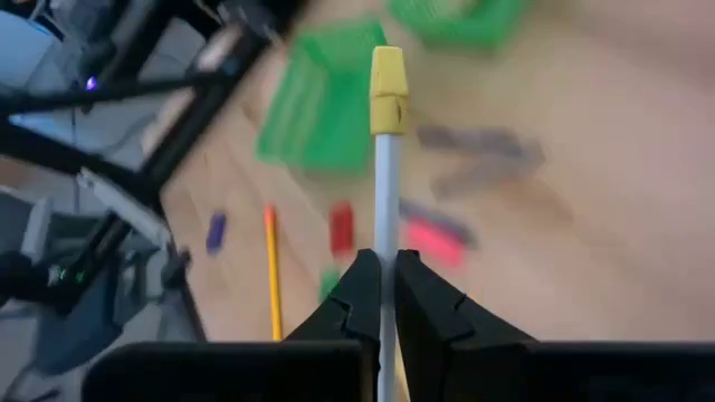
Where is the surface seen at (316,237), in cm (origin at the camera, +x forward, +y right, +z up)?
(36.2, -3.8, -3.3)

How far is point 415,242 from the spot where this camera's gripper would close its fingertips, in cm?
19.2

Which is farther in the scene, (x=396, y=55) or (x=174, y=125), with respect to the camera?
(x=174, y=125)

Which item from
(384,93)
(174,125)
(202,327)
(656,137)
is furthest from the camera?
(174,125)

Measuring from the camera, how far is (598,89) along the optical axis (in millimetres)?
259

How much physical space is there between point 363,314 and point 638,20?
318 millimetres

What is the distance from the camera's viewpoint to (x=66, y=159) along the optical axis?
0.489 meters

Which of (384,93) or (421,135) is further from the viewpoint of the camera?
(421,135)

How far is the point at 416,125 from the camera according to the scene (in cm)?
33.9

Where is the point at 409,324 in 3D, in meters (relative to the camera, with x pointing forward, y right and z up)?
(0.084, 0.013, -0.028)

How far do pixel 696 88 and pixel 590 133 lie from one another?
0.061 metres

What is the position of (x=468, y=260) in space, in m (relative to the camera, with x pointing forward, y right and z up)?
(0.270, 0.085, -0.042)

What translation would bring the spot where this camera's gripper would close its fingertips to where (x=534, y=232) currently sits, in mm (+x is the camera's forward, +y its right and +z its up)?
(141, 114, -1)

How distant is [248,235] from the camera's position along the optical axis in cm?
42.4

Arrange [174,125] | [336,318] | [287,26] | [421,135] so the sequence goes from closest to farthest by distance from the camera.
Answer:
[336,318] → [421,135] → [287,26] → [174,125]

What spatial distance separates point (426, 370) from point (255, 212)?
1.250 feet

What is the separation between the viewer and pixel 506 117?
29.1 cm

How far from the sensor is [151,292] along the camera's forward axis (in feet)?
5.266

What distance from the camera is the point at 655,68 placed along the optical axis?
243 mm

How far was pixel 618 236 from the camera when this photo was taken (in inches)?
8.77

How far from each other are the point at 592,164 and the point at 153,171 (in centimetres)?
60.2

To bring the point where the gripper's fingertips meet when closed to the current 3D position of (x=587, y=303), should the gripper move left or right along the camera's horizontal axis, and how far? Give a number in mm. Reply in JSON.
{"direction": "right", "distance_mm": 132}

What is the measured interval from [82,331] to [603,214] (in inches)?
58.48

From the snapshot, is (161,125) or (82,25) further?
(82,25)

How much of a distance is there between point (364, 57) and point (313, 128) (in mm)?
96

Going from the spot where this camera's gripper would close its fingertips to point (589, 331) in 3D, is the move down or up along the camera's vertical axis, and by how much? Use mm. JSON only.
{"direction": "down", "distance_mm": 58}

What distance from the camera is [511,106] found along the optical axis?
292 mm
